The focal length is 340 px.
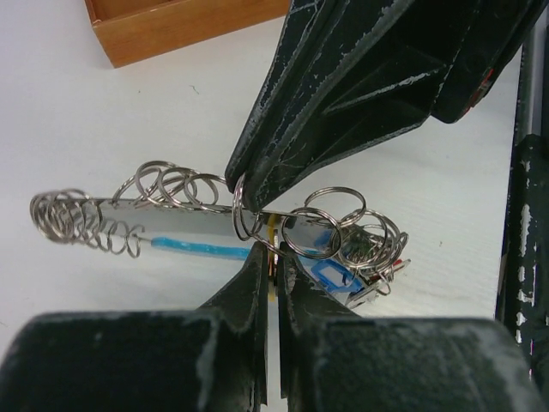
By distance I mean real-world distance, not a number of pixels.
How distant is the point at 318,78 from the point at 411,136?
0.246m

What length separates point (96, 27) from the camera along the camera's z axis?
322mm

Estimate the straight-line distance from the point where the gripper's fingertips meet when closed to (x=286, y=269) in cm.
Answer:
4.2

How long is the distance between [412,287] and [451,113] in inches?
6.10

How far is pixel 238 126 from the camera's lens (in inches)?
12.55

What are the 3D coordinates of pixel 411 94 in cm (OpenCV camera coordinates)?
(4.8, -4.1, 12.2)

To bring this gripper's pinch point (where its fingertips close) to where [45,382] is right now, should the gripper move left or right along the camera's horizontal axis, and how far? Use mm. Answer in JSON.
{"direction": "left", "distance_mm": 18}

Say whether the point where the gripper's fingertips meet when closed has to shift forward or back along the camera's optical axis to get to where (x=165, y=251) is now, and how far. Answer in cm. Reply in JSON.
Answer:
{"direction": "forward", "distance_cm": 11.2}

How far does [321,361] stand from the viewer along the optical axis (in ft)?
0.102

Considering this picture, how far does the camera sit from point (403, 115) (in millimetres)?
126

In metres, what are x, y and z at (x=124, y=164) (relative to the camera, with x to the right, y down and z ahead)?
(-0.141, -0.037, 0.302)

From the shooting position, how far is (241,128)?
1.043 feet

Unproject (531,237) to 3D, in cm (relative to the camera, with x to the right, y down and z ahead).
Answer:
(19.4, 2.5, 25.5)

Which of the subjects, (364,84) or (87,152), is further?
(87,152)

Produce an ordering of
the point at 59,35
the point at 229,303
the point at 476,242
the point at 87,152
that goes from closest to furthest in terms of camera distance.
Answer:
the point at 229,303 → the point at 476,242 → the point at 87,152 → the point at 59,35

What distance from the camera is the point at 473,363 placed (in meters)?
0.030

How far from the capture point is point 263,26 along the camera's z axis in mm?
389

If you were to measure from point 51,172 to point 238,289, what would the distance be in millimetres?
293

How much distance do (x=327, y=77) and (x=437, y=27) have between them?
44 mm

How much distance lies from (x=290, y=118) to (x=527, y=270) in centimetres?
24.4

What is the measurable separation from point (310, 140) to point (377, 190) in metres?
0.189

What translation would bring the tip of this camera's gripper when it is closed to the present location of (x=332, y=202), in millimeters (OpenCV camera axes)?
(46, -22, 128)

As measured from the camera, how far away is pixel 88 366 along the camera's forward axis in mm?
30

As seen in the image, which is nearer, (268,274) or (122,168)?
(268,274)

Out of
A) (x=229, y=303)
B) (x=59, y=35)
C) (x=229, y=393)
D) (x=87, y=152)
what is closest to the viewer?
(x=229, y=393)

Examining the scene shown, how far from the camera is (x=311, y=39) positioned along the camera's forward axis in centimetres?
8.9

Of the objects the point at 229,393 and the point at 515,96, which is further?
the point at 515,96
